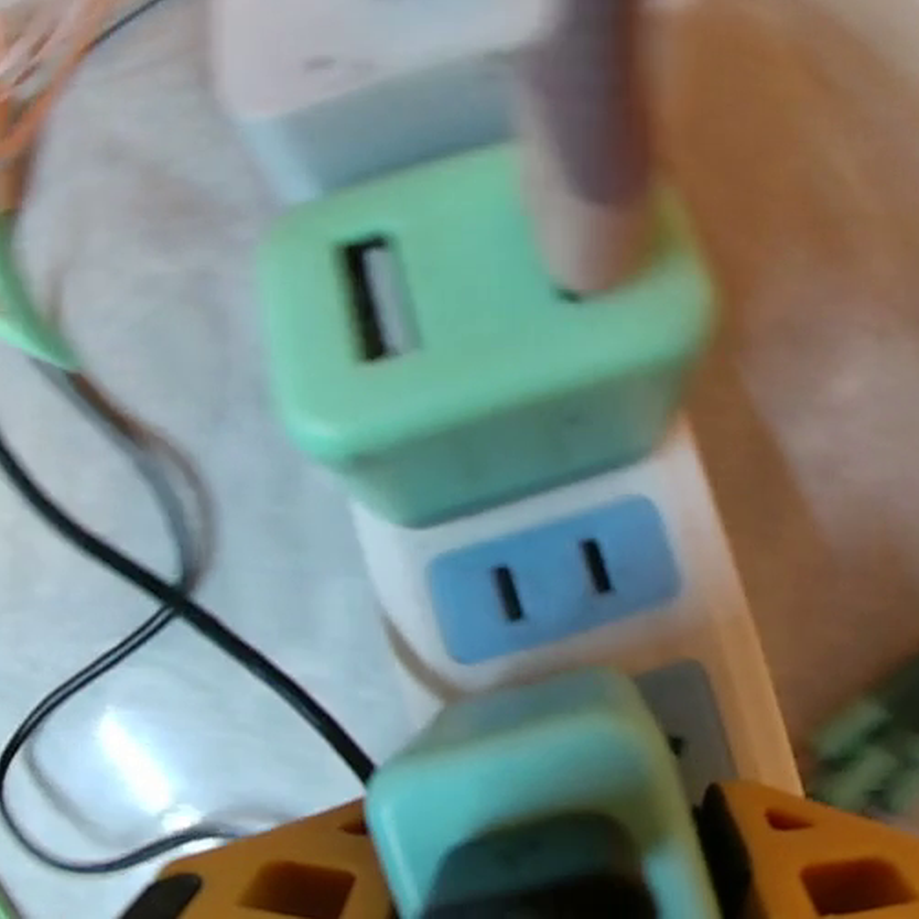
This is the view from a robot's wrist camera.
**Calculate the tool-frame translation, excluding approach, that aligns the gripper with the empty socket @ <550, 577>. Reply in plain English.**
The alignment correction needed for the empty socket @ <550, 577> in the gripper's frame is 0.5 centimeters to the left and 2.7 centimeters up.

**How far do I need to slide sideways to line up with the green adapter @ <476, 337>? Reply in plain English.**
Looks like 1.1 centimeters to the left.

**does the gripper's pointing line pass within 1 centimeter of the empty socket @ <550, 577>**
no

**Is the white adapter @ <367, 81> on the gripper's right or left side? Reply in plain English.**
Hmm, left.

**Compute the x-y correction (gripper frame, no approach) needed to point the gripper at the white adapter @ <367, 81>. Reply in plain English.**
To center the white adapter @ <367, 81> on the tool axis, the gripper moves 2.4 centimeters to the left and 8.1 centimeters up.

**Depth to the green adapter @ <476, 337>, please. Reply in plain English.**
I'd say 6.5 centimeters.

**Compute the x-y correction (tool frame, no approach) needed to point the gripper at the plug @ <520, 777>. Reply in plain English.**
Roughly 0.7 centimeters to the left and 3.1 centimeters up.

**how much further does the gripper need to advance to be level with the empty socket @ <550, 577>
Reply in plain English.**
About 1.1 centimeters.

